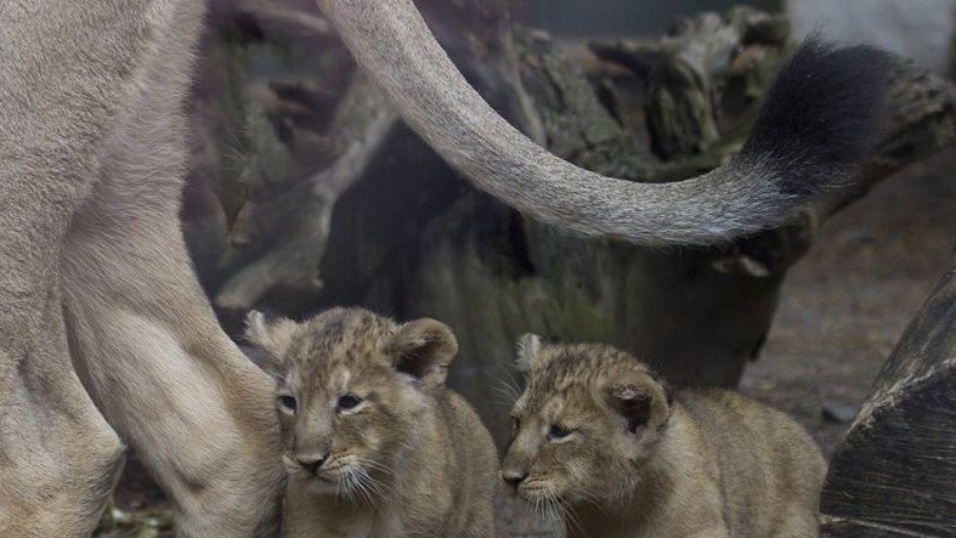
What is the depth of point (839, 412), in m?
15.727
